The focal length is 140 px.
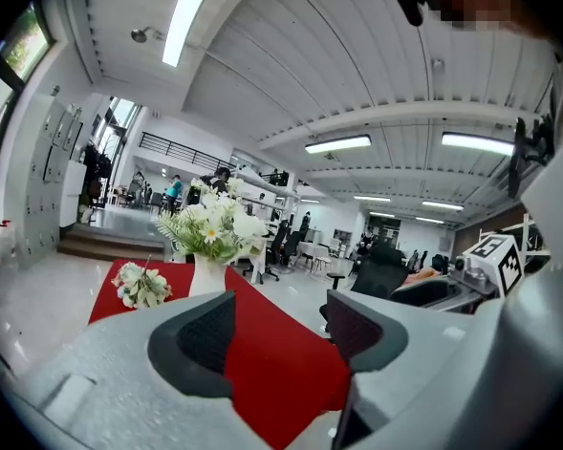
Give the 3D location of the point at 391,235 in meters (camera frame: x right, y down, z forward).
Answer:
(3.702, 0.374, 4.165)

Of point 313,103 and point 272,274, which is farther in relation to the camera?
point 272,274

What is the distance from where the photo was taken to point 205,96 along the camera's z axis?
72.23 inches

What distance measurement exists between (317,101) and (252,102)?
106.9 cm

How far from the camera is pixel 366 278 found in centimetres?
135.5

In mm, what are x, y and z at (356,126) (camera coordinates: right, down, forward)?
(1218, -1619, 1927)

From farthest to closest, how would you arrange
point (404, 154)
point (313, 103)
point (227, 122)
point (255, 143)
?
point (255, 143) > point (227, 122) > point (404, 154) > point (313, 103)

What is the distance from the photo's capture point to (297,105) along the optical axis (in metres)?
1.846

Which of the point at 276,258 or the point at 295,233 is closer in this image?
the point at 276,258

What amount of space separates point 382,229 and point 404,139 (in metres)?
3.388

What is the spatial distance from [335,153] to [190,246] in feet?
11.492

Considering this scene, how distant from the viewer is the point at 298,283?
2760mm

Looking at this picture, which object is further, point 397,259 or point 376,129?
point 376,129

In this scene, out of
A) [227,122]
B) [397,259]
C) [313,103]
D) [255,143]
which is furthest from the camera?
[255,143]

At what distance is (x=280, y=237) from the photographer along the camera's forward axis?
2.624 meters

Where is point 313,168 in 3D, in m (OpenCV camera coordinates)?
(0.999, -1.747, 4.221)

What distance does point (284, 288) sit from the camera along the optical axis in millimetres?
2418

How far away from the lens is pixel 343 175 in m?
3.734

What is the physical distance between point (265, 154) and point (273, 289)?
3.149m

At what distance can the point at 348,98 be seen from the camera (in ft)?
4.750

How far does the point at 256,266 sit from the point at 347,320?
91.91 inches

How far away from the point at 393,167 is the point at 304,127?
2.306 m

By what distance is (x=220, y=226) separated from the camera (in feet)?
0.769
